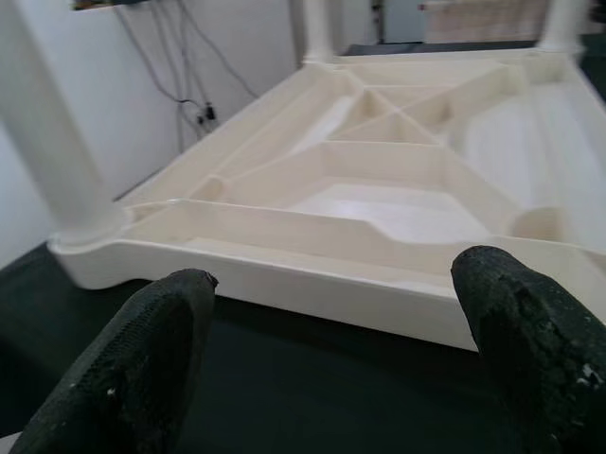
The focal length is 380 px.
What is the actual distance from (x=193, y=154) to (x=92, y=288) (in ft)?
0.460

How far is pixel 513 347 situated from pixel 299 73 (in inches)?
20.50

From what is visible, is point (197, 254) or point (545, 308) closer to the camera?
point (545, 308)

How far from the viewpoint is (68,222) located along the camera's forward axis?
269 millimetres

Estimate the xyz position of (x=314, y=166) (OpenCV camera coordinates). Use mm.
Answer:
(11, -50, 347)

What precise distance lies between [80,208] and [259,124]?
0.650ft

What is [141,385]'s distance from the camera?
2.55 inches

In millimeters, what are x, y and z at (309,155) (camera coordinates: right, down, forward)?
(5, -60, 340)

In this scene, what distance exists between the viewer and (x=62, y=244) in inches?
10.72

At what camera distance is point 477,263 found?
0.090 metres

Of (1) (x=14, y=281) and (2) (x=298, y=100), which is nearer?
(1) (x=14, y=281)

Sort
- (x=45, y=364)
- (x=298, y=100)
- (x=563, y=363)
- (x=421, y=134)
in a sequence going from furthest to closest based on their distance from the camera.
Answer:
(x=298, y=100) → (x=421, y=134) → (x=45, y=364) → (x=563, y=363)

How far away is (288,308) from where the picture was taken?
9.37 inches

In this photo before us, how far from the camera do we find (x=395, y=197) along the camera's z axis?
1.015 ft

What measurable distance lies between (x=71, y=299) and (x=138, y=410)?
266 mm

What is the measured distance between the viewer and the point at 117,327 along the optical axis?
0.226 ft

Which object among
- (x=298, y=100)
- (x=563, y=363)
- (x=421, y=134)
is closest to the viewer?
(x=563, y=363)

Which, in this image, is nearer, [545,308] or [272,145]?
[545,308]

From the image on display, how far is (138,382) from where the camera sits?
0.211ft

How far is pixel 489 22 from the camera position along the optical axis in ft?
3.934

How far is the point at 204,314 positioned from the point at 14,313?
27.1 centimetres

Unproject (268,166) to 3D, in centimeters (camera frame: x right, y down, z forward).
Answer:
(-2.9, -4.7, 32.6)

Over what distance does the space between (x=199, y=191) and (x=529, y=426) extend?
281 mm
